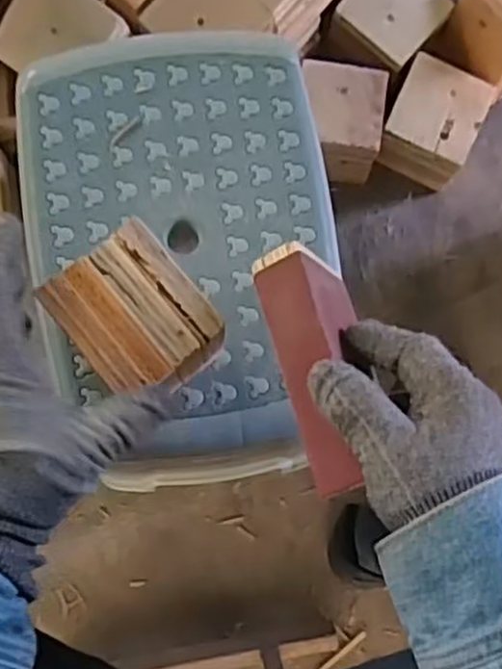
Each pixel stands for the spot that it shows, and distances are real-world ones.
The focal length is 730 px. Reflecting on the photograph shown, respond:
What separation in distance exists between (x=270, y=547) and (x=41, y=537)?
45.9 centimetres

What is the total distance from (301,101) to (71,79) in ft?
0.559

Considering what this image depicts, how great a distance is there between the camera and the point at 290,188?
0.564 metres

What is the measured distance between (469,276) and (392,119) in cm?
19.5

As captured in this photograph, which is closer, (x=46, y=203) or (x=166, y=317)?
(x=166, y=317)

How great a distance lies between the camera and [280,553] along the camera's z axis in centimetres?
79.9

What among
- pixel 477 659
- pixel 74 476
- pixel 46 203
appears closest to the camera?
pixel 477 659

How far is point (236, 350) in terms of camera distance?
53.8 cm

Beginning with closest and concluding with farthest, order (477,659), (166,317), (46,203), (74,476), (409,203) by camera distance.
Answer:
(477,659) → (74,476) → (166,317) → (46,203) → (409,203)

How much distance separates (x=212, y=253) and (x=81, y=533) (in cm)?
40.6

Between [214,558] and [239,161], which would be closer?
[239,161]

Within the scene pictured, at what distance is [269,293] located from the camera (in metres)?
0.432

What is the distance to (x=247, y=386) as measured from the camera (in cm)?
53.3

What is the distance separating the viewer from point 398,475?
349 millimetres

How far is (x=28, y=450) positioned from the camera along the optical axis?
1.196 feet

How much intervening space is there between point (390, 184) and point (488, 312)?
18.8 centimetres

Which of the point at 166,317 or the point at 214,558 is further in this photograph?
the point at 214,558

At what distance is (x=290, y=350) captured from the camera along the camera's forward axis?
41.7cm

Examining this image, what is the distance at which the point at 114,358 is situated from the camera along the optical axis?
0.439m

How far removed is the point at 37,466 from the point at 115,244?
0.150 m

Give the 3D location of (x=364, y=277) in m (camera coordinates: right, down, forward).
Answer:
(0.132, -0.061, 0.872)

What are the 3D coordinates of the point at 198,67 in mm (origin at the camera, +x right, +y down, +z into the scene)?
(-39, -192, 580)

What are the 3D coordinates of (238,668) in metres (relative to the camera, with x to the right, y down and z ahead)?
(-0.014, 0.371, 0.764)
